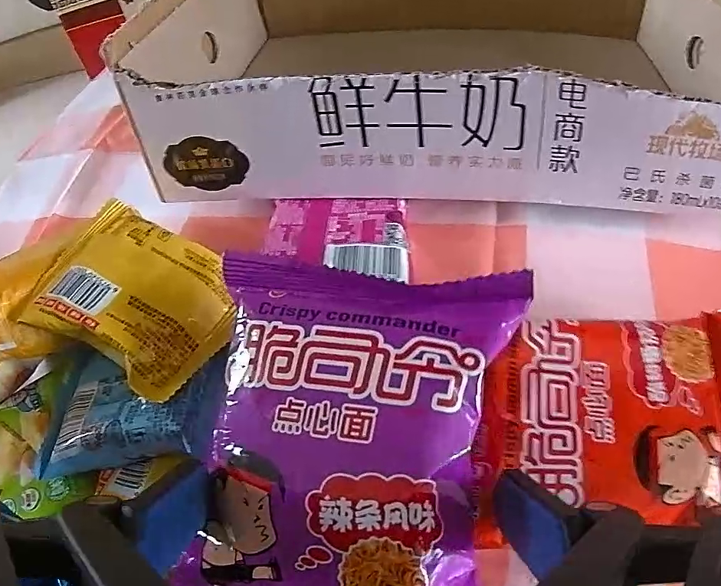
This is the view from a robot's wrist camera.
Input: What's the camera depth reading for the orange noodle packet at pixel (622, 424) in cm? Leave out the unit.
Output: 15.9
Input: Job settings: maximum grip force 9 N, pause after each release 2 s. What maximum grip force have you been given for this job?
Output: 9 N
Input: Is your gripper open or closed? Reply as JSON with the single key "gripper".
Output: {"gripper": "open"}
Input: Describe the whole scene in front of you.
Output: Several brightly coloured snack packets lie on a checked cloth, with one packet in the middle between my gripper's fingers. Behind them is an open cardboard box with Chinese printing on its front.
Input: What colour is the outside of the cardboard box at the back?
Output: The outside of the box is mostly white.
